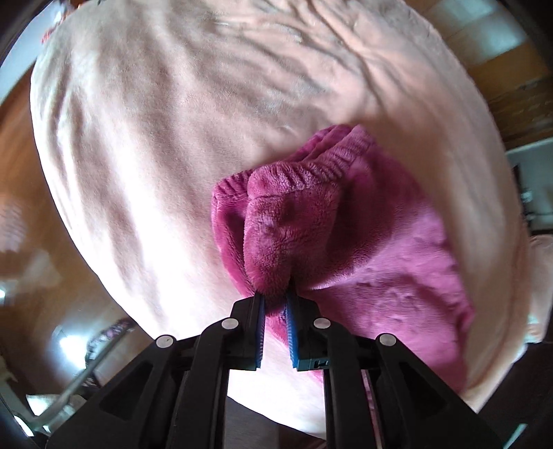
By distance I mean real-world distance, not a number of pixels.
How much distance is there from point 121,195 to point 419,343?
393 millimetres

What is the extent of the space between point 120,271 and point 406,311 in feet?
1.077

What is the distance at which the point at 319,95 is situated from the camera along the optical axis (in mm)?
235

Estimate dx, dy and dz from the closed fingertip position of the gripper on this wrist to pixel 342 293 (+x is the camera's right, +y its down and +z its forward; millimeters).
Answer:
(65, 26, 59)

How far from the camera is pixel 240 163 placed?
21.6cm

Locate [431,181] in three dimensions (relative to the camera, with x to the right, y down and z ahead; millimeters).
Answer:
(246, -73, 262)

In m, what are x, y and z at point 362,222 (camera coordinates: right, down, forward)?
(0.067, -0.005, 0.152)

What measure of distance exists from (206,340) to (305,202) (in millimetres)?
90

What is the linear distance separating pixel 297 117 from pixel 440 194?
254 mm

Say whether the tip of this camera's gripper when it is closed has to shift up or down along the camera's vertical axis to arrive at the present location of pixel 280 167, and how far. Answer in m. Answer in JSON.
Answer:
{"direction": "up", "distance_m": 0.073}

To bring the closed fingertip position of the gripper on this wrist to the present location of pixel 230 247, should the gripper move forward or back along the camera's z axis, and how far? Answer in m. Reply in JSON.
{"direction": "forward", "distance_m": 0.042}

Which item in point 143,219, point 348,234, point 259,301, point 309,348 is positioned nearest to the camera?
point 309,348

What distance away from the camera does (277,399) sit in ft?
0.724

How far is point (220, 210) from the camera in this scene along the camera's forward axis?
0.179 metres

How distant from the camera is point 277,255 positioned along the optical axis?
0.109m

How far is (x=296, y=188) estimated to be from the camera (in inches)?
4.88

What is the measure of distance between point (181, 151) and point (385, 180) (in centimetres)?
20.2

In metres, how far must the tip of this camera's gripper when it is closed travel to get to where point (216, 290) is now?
0.097

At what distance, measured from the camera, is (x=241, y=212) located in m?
0.180

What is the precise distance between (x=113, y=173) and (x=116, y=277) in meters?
0.122

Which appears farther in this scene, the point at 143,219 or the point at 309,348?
the point at 143,219

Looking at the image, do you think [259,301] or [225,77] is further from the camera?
[225,77]

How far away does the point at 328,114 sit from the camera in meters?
0.237

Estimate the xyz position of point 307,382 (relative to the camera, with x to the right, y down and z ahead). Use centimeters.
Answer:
(4.1, 18.6, 20.8)

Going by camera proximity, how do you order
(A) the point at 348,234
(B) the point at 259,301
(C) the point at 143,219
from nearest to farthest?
1. (B) the point at 259,301
2. (A) the point at 348,234
3. (C) the point at 143,219

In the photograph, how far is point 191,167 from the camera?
20.4 cm

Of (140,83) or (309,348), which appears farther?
(140,83)
